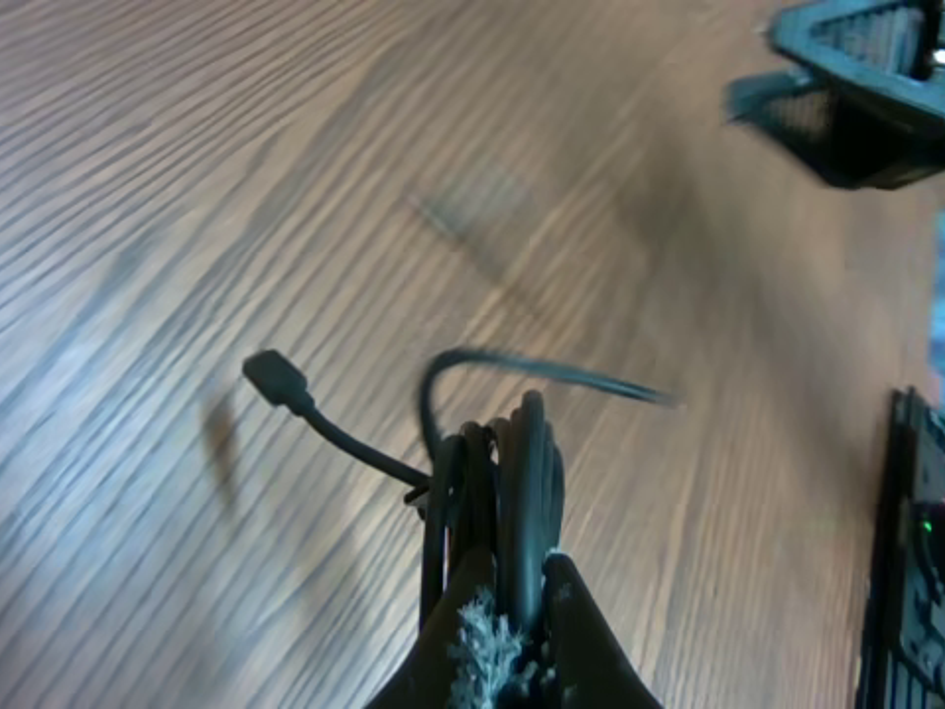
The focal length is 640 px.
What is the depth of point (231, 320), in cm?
24.0
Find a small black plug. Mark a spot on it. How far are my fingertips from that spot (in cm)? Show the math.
Where the fingertips would meet: at (525, 582), depth ≈ 9.5 cm
Small black plug: at (268, 371), depth ≈ 24.2 cm
Forward = object depth − fingertip depth = 24.2 − 9.5 = 14.7 cm
Right of the fingertips ≈ -9.9 cm
Down from the fingertips ≈ -2.8 cm
Total distance = √(forward² + right² + down²) = √(14.7² + (-9.9)² + (-2.8)²) = 17.9 cm
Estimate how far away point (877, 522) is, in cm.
50.5
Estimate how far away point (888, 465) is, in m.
0.540
